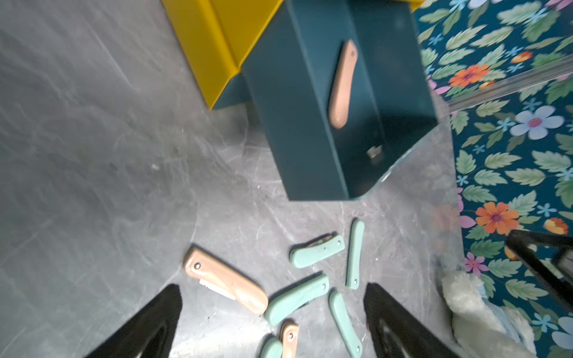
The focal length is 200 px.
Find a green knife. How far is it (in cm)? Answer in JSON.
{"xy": [315, 287], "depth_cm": 25.4}
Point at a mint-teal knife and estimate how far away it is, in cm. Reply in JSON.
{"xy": [305, 256], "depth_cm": 25.3}
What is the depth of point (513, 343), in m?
0.37
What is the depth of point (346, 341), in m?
0.27
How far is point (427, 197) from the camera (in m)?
0.50
